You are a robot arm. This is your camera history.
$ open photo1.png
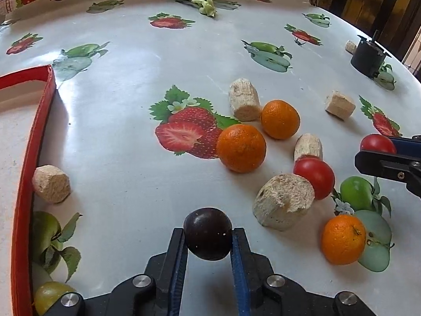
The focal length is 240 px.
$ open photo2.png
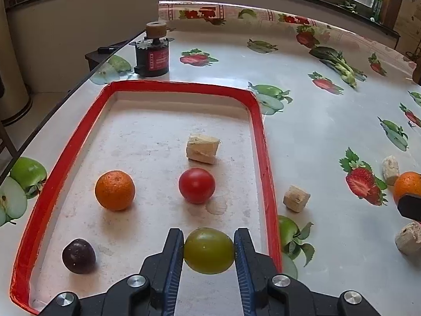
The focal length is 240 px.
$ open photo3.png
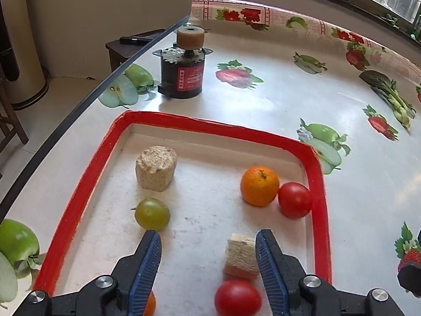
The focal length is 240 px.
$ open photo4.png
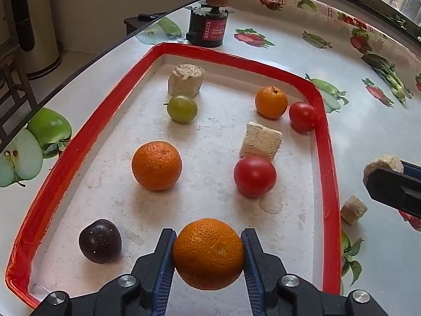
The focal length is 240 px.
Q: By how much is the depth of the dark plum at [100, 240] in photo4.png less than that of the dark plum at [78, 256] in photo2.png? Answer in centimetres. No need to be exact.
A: 3 cm
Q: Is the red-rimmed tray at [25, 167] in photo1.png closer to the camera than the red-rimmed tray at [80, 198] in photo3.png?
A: yes
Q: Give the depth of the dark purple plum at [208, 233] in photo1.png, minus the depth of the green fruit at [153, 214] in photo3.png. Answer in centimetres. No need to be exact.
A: -7 cm
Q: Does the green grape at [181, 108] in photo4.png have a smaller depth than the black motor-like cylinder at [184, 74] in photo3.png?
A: yes
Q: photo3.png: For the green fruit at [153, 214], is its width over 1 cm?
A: yes
